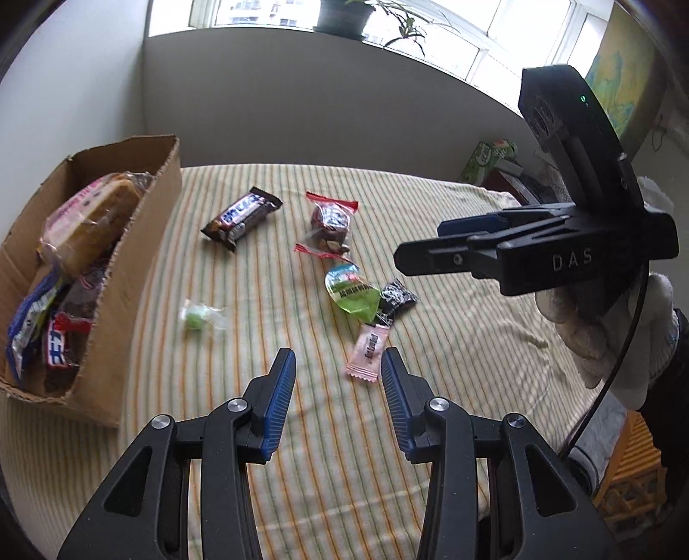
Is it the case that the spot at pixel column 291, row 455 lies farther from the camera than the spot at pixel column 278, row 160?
nope
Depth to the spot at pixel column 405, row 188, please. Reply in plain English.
It's 34.4 cm away.
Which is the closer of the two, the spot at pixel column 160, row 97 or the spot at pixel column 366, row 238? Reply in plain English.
The spot at pixel column 366, row 238, by the look of it.
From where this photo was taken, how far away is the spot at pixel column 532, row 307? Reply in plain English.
The spot at pixel column 532, row 307 sits about 26.8 cm away.
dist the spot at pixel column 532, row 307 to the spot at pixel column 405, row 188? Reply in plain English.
About 23.4 cm.
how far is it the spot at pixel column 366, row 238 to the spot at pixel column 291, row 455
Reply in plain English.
Roughly 20.4 cm.
